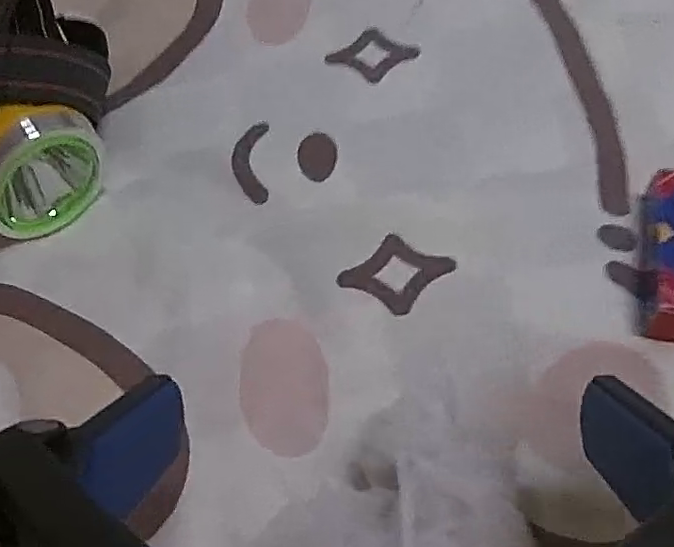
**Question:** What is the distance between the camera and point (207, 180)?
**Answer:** Approx. 10.6 in

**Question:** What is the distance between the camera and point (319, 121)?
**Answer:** Approx. 11.0 in

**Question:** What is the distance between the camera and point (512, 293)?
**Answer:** Approx. 9.4 in

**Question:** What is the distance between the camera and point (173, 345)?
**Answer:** Approx. 9.3 in

